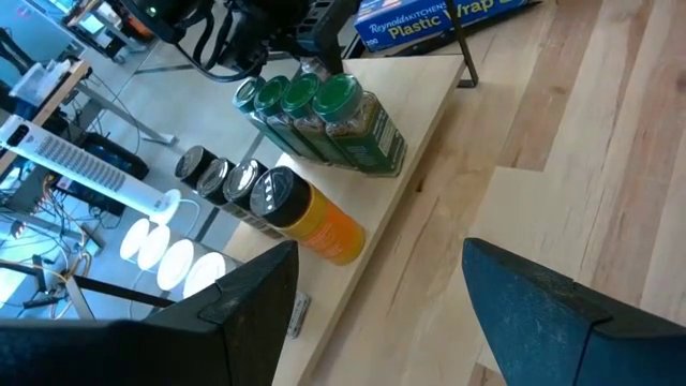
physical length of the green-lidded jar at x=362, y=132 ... 11 centimeters
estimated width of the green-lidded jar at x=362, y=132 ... 5 centimeters
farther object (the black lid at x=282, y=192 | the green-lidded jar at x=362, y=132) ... the green-lidded jar
